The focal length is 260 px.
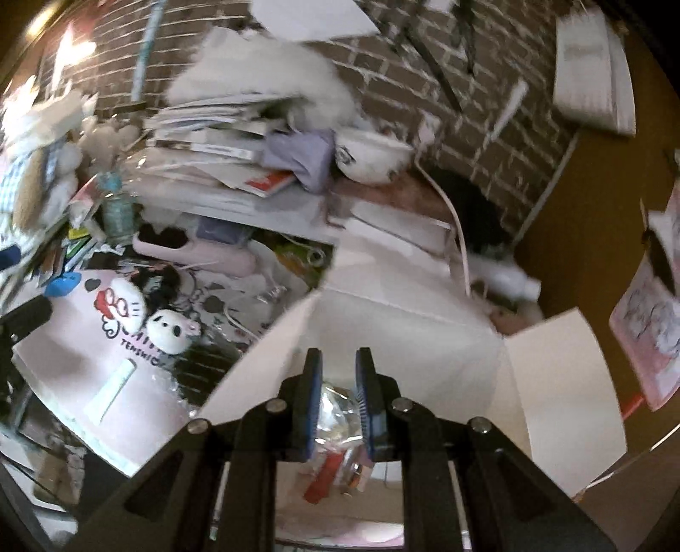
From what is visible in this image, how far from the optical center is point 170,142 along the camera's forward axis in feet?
1.037

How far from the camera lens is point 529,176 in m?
0.494

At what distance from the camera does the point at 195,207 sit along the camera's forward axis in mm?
303

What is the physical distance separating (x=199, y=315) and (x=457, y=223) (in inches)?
13.41

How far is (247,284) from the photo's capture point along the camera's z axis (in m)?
0.320

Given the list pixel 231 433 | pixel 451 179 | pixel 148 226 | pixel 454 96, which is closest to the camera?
pixel 231 433

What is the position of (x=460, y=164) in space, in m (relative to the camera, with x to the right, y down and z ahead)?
(0.289, -0.296, 0.526)

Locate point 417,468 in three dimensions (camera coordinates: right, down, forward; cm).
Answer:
(1.9, 4.5, 5.1)

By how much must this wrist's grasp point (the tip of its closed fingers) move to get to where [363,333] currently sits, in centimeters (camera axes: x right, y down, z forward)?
(1.5, -0.5, 4.8)

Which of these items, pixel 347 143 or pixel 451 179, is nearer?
pixel 347 143

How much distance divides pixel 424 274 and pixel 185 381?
0.797 ft

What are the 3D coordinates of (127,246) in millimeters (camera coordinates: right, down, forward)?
(-318, -61, 292)

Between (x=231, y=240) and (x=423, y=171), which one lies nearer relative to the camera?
(x=231, y=240)

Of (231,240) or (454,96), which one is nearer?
(231,240)

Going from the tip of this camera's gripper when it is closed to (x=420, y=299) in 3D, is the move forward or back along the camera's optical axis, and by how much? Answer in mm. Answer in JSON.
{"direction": "forward", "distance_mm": 53}

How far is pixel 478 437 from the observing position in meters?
0.060

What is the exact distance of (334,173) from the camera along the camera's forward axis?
1.127 ft

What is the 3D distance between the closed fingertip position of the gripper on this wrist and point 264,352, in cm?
4.7

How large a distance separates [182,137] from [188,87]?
0.124 meters

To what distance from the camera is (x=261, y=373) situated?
5.13 inches

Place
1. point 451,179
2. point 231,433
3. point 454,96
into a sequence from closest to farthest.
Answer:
point 231,433 → point 451,179 → point 454,96

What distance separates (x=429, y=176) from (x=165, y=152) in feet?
1.451

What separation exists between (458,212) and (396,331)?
262mm

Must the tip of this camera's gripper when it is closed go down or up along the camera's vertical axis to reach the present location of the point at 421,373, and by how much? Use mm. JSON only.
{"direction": "down", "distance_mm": 34}

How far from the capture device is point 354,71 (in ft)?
1.404

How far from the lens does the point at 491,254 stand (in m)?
0.523

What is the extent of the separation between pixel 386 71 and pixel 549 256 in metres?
0.538
